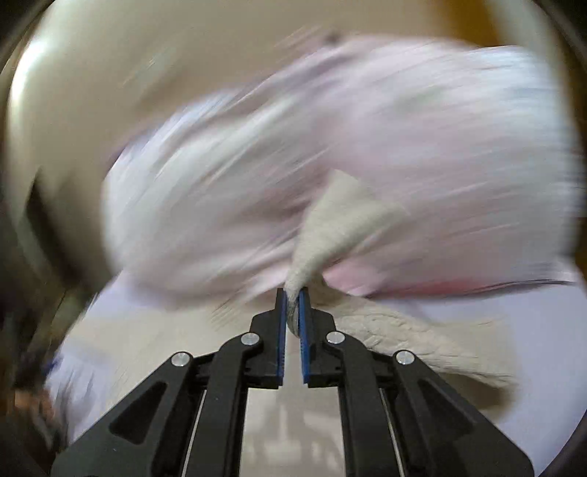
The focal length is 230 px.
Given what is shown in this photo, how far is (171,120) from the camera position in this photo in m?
0.33

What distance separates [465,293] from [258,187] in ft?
1.17

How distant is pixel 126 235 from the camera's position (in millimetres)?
373

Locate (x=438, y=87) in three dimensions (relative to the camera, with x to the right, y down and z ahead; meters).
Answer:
(0.193, -0.203, 0.198)

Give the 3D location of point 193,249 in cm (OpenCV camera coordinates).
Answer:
(-15.8, 1.4, 33.3)

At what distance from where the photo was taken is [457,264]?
0.26 m

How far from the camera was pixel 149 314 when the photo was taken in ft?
1.22

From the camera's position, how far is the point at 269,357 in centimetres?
7.2

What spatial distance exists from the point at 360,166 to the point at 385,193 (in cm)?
4.7

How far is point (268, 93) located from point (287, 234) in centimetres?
22.0

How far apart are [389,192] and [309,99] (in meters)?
0.18

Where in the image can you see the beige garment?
(334, 228)

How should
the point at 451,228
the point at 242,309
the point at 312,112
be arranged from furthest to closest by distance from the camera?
the point at 242,309
the point at 312,112
the point at 451,228

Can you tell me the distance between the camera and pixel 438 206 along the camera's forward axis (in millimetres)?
239

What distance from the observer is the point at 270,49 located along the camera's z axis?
1.015ft

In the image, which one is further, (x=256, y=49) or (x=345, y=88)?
(x=256, y=49)

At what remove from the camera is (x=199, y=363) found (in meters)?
0.07

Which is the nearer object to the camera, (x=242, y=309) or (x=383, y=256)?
(x=383, y=256)
